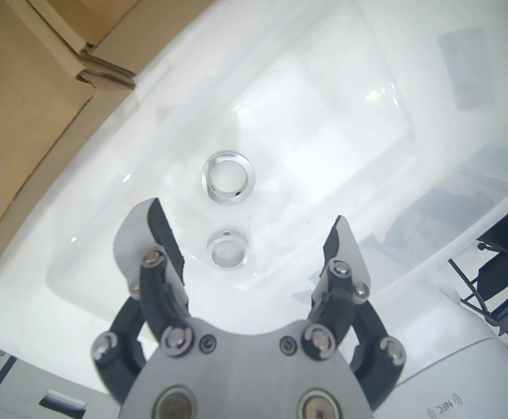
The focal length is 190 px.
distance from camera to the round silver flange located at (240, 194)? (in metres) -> Estimated at 0.189 m.
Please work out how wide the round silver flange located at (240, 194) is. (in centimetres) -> Probably around 5.0 cm.
